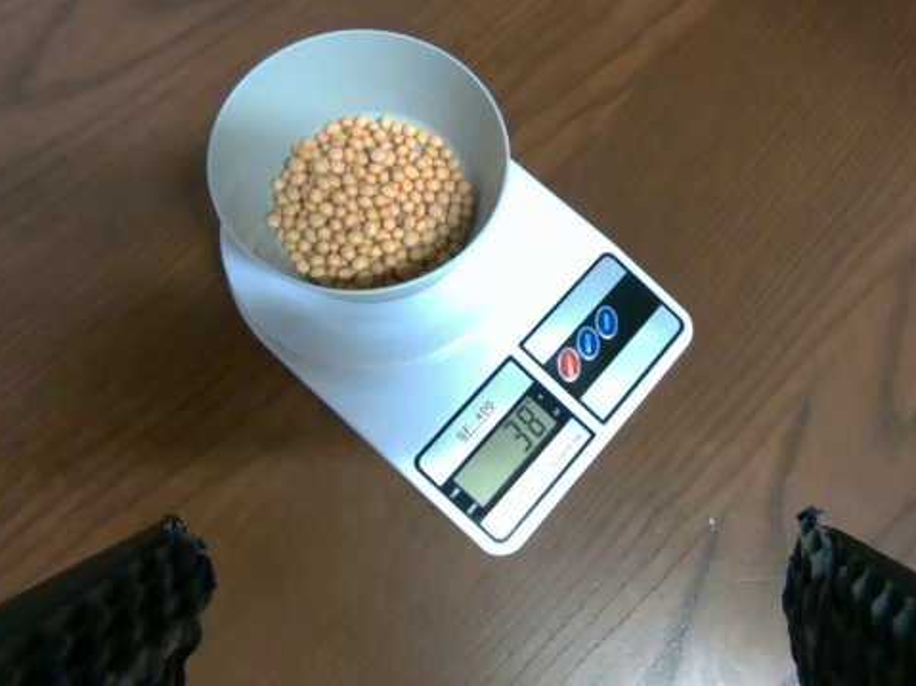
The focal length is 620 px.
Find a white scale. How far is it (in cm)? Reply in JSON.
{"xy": [488, 373], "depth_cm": 29.1}
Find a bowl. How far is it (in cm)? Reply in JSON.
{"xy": [370, 73], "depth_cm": 28.0}
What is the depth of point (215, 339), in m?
0.309
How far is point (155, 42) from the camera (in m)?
0.353
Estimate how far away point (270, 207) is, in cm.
27.8
